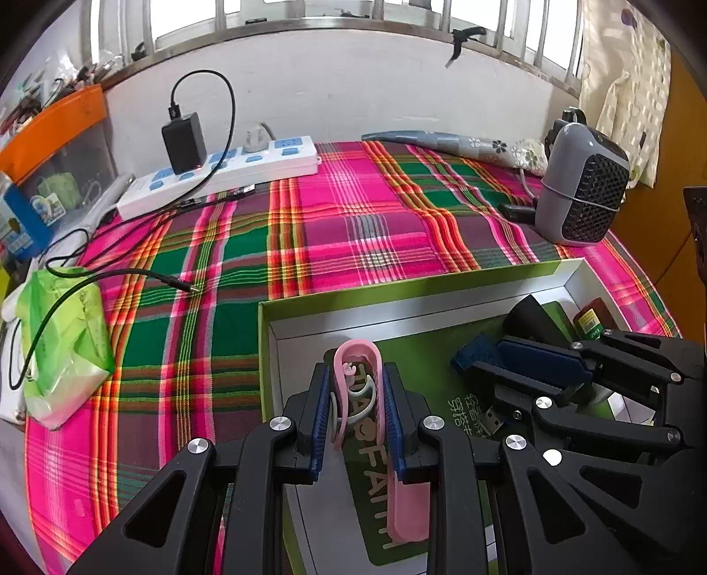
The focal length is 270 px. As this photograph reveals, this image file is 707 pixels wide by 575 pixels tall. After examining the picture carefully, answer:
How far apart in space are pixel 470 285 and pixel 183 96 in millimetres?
535

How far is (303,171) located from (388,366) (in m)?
0.24

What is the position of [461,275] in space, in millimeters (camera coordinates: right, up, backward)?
(60, 14, -141)

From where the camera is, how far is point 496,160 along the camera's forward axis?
12.66 inches

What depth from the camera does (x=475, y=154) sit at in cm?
32.5

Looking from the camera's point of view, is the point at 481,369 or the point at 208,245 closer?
the point at 481,369

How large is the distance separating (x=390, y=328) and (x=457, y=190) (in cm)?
20.5

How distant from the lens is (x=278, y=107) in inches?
15.15

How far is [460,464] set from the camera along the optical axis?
0.191ft

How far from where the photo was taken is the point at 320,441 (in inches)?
3.01

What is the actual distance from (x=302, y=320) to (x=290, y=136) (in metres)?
0.44

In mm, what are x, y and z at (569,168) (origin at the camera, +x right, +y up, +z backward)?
(189, 115, -159)

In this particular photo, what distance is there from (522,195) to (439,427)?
1.087 feet

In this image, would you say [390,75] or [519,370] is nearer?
[519,370]

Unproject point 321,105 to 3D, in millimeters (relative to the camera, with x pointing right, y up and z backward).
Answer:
(-56, 356, -402)

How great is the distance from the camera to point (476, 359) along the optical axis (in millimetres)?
131

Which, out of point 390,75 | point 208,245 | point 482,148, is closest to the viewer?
point 208,245

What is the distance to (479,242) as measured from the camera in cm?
21.4

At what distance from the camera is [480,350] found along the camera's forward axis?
132mm

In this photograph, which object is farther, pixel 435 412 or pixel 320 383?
pixel 435 412

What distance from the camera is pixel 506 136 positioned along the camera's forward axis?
501 millimetres

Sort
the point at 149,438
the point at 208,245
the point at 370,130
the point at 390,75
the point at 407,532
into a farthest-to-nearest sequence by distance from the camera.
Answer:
the point at 370,130 → the point at 390,75 → the point at 208,245 → the point at 149,438 → the point at 407,532

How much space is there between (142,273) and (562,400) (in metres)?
0.24
